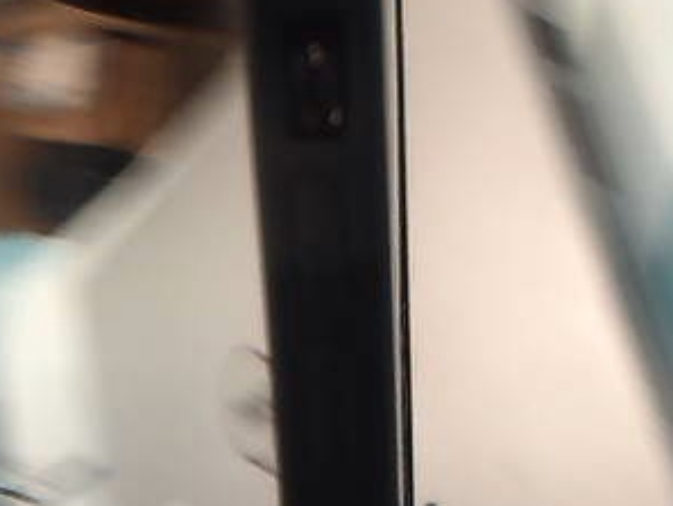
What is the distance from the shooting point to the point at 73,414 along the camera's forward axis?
0.613 meters

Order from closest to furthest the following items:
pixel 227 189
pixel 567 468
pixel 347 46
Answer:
pixel 347 46, pixel 567 468, pixel 227 189

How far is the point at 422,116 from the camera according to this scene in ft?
0.923

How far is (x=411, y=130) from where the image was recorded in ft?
0.939

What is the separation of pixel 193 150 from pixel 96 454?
22.8cm

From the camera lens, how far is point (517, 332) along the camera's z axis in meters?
0.253

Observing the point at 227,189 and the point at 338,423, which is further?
the point at 227,189

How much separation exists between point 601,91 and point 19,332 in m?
0.545

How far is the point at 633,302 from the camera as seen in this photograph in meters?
0.222

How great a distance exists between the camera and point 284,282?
7.7 centimetres

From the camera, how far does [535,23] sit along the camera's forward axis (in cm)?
24.0

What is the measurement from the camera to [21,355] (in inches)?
27.79

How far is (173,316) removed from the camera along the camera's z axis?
1.432 ft

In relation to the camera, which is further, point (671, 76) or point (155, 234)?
point (155, 234)

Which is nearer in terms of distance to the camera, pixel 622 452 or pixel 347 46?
pixel 347 46

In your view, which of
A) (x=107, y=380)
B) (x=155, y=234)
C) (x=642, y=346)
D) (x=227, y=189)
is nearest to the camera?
(x=642, y=346)

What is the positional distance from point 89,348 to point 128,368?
104mm

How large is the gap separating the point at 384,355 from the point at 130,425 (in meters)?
0.422

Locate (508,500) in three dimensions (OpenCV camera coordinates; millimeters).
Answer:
(43, 61, 261)

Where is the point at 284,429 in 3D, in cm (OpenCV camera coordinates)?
(-0.4, 1.4, 8.2)

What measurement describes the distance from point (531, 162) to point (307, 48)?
181 mm

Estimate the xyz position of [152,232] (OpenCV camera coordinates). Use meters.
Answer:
(-0.077, -0.009, 0.453)

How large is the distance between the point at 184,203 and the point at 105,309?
4.21 inches
